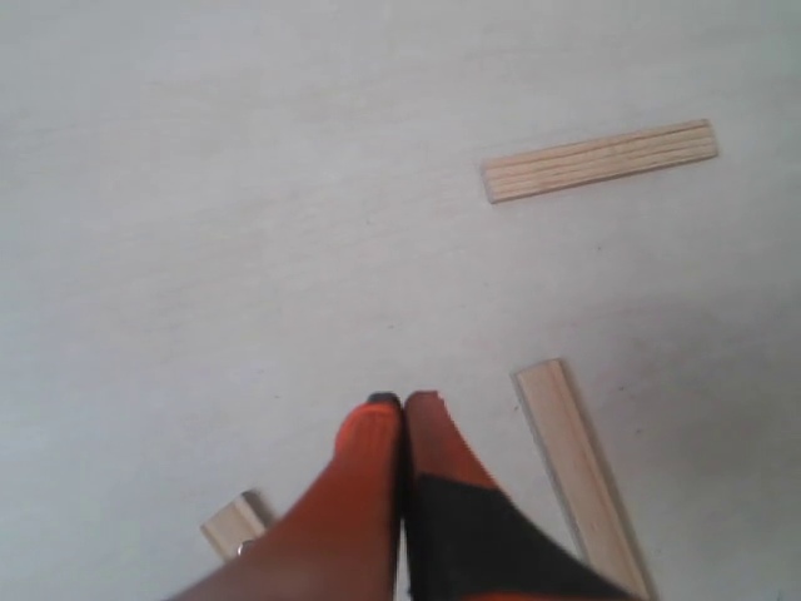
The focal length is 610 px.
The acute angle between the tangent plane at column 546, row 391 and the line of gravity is 80°.
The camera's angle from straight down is 13°.
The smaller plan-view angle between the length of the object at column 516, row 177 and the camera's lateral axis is 14°.
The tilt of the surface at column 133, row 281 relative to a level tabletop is 0°.
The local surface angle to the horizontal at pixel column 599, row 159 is 3°.
